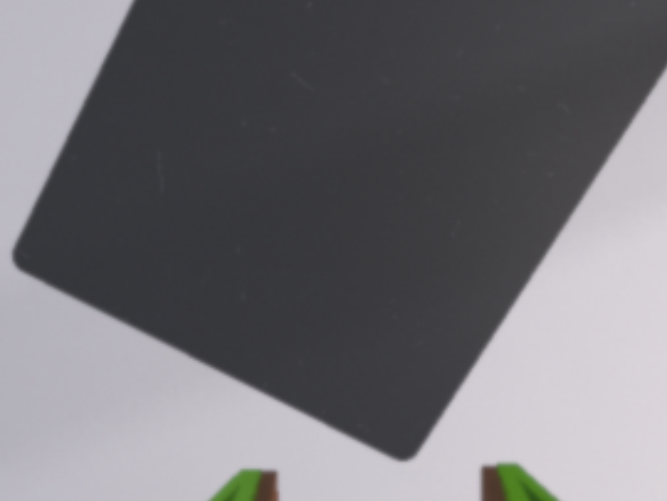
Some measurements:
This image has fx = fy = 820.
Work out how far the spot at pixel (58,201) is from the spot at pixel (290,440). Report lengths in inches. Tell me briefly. Best guess: 6.6 inches.
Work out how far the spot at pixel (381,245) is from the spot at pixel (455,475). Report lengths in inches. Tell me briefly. Best guess: 5.2 inches.
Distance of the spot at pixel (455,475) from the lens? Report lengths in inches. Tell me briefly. It's 17.1 inches away.
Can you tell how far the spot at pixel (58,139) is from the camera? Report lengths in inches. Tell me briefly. Around 15.5 inches.
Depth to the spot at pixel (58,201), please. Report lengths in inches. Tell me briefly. Somewhere near 15.8 inches.
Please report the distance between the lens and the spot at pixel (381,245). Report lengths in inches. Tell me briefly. Roughly 15.8 inches from the viewpoint.
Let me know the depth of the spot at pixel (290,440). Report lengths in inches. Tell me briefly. Somewhere near 17.0 inches.
